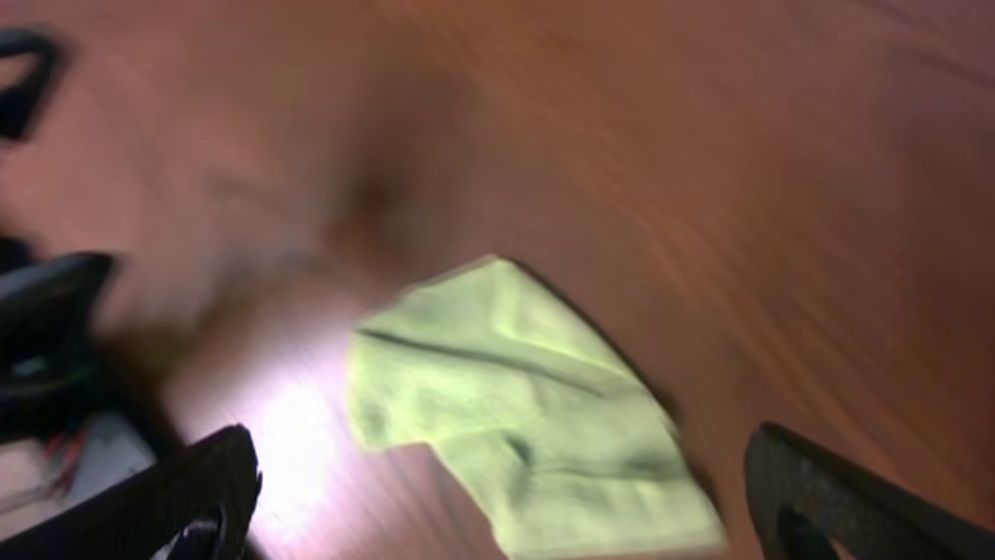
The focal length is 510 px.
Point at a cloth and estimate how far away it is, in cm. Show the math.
Position in the image: (488, 380)
Edges: (483, 511), (608, 346)
Apparent size = sqrt((608 - 483)**2 + (511 - 346)**2) = 207 px
Actual size ~ 15.1 cm
Depth = focal length * actual size / apparent size = 510 * 15.1 / 207 = 37.2 cm
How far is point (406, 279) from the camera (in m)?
0.408
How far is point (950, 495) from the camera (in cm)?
36.0
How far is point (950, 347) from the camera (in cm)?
37.1
